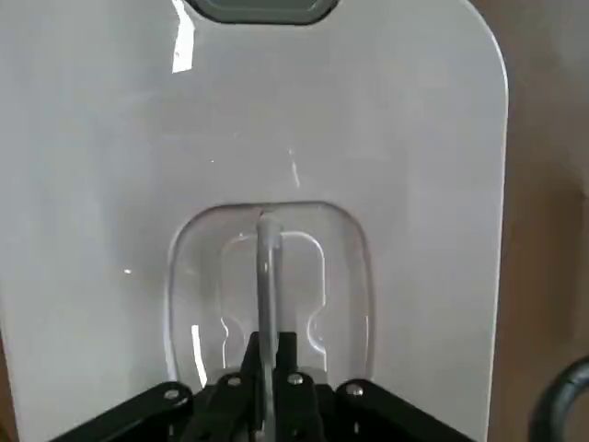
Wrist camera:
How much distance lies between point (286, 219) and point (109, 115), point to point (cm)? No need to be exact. My estimate is 8 centimeters.
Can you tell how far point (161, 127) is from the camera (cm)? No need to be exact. Close to 14 centimeters.
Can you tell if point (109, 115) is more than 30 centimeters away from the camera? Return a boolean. False
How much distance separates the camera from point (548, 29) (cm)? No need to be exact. Estimated at 33 centimeters.
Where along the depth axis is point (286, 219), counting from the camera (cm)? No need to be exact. Point (286, 219) sits about 16 centimeters away.
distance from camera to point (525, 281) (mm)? That's 375 millimeters.
